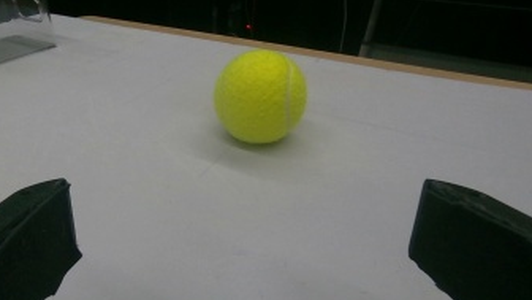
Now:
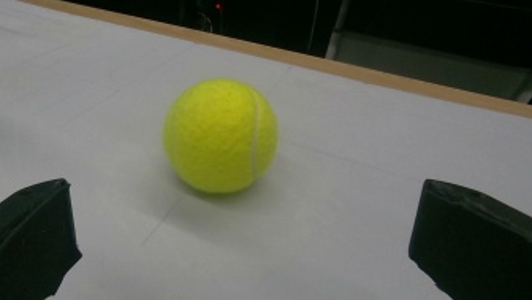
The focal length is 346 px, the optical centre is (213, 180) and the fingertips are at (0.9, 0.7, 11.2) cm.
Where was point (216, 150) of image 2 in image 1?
[258, 100]
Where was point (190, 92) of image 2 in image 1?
[236, 59]
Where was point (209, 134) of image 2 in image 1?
[252, 87]
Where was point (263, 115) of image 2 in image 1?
[295, 74]
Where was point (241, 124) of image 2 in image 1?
[277, 79]
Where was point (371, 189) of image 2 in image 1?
[393, 145]
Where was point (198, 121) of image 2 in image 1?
[244, 78]
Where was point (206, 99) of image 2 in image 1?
[249, 61]
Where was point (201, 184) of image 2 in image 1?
[245, 134]
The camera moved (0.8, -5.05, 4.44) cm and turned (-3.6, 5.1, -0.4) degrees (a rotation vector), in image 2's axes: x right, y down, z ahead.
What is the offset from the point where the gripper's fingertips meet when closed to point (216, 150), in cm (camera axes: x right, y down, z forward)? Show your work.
Match in image 1: (258, 100)
Lens distortion: small
Without the rotation = (258, 100) rotated by (3.6, -5.1, 0.4) degrees = (228, 78)
Disparity in y = 78 - 150 = -72 px
Pixels from centre = 78 - 180 = -102 px
Depth = (focal length * move down - pixels from centre * move ahead) / disparity = (346 * (-5.05) - (-102) * 4.44) / (-72) = (-1747.3 - (-452.88)) / (-72) = -1294.42 / (-72) = 18.0 cm
Right of the camera = (x - centre x) * depth / focal length = (216 - 213) * 18.0 / 346 = 0.2 cm
Down from the camera = (y - centre y) * depth / focal length = (150 - 180) * 18.0 / 346 = -1.6 cm
From the fingertips = (right, down, depth) - fingertips = (0.2, -1.6, 18.0) - (0.9, 0.7, 11.2) = (-0.7, -2.3, 6.8) cm
Between the fingers? no
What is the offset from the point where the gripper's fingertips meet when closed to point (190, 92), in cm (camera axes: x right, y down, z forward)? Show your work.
Match in image 1: (236, 59)
Lens distortion: small
Without the rotation = (236, 59) rotated by (3.6, -5.1, 0.4) degrees = (206, 34)
Disparity in y = 34 - 92 = -58 px
Pixels from centre = 34 - 180 = -146 px
Depth = (focal length * move down - pixels from centre * move ahead) / disparity = (346 * (-5.05) - (-146) * 4.44) / (-58) = (-1747.3 - (-648.24)) / (-58) = -1099.06 / (-58) = 18.9 cm
Right of the camera = (x - centre x) * depth / focal length = (190 - 213) * 18.9 / 346 = -1.3 cm
Down from the camera = (y - centre y) * depth / focal length = (92 - 180) * 18.9 / 346 = -4.8 cm
From the fingertips = (right, down, depth) - fingertips = (-1.3, -4.8, 18.9) - (0.9, 0.7, 11.2) = (-2.2, -5.5, 7.7) cm
Between the fingers? no
